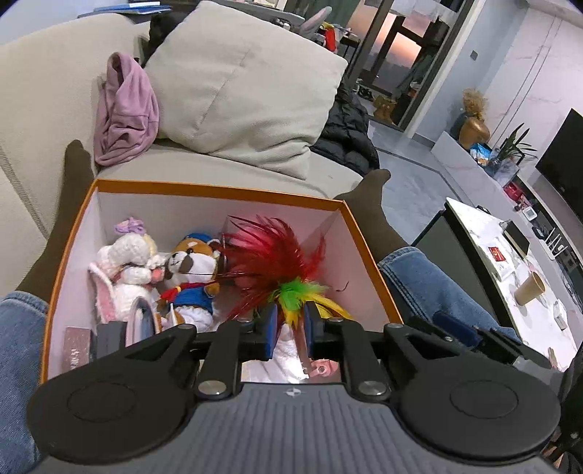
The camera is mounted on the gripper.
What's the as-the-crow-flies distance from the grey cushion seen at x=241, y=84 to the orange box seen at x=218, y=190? 324mm
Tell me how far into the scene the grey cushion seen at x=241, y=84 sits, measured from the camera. 467mm
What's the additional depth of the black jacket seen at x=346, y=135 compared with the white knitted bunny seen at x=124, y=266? 432mm
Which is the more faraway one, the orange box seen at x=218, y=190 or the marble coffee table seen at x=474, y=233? the marble coffee table
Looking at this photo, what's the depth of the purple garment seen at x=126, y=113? 363mm
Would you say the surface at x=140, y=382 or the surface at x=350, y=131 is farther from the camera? the surface at x=350, y=131
